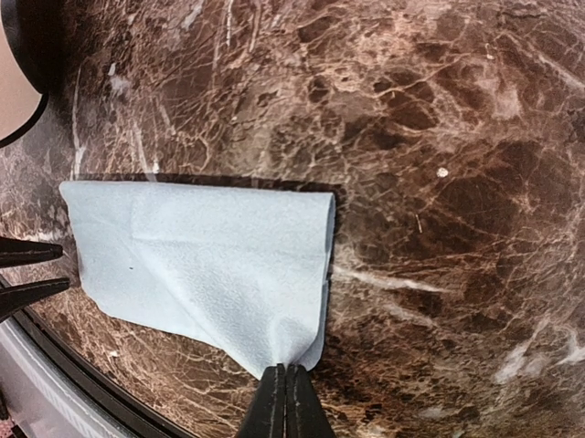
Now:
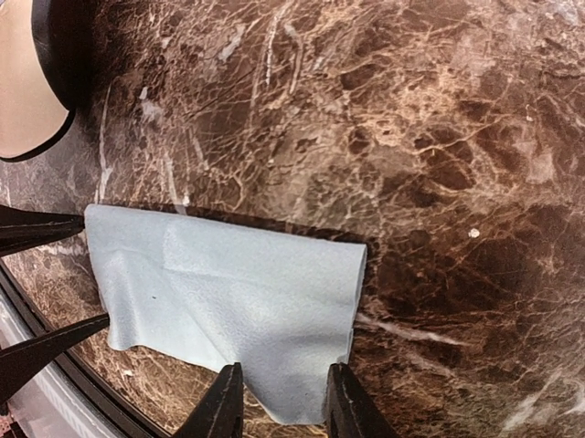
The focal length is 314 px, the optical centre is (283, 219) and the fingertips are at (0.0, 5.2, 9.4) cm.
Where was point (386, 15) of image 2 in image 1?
out of view
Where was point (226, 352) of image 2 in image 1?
[199, 319]
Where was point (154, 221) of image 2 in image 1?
[125, 190]
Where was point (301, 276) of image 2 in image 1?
[268, 231]
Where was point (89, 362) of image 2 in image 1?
[76, 349]
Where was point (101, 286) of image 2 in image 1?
[79, 265]
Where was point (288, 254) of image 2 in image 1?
[254, 209]
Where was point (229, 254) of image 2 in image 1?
[195, 215]
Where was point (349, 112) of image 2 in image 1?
[307, 63]
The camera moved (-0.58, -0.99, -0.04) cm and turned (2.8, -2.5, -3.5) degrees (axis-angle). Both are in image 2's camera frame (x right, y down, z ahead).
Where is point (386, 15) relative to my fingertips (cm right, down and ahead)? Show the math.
Match in image 1: out of view, so can't triangulate
Depth by eye: about 7.8 cm
Right of the camera: about 3.1 cm
Down from the camera: about -6.2 cm
From the fingertips = (right, down, depth) - fingertips = (3.1, -6.2, 7.8) - (0.0, 5.2, 9.4) = (3.1, -11.4, -1.6) cm
Would closing now pinch that exact spot? no
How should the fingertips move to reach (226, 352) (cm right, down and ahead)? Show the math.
Match in image 1: (199, 319)
Lens distortion: too large to triangulate
Depth by eye: about 10.6 cm
Right of the camera: about -2.1 cm
Down from the camera: about 4.8 cm
From the fingertips = (right, down, depth) - fingertips = (-2.1, 4.8, 10.6) - (0.0, 5.2, 9.4) = (-2.1, -0.4, 1.2) cm
Would closing now pinch that exact spot? maybe
